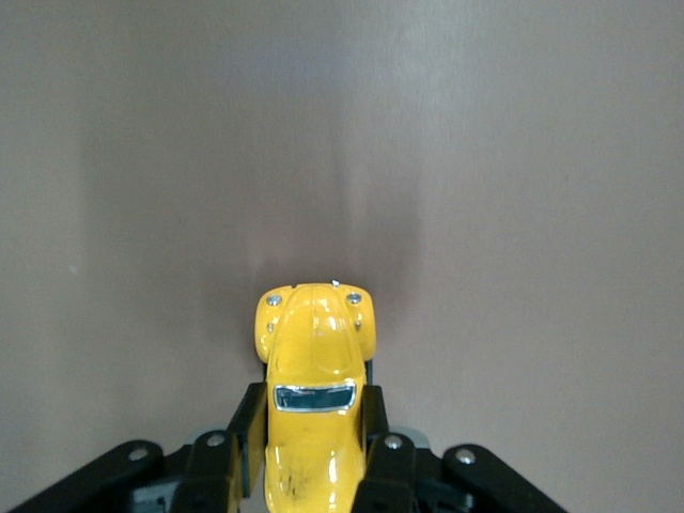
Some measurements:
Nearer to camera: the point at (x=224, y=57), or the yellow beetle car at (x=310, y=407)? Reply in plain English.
The yellow beetle car at (x=310, y=407) is closest.
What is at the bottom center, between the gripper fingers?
A yellow toy car
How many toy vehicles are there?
One
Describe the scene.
A black gripper holds a glossy yellow toy car between its two fingers at the bottom of the view. Behind it is a plain greyish surface with soft shadows, and nothing else is on it.
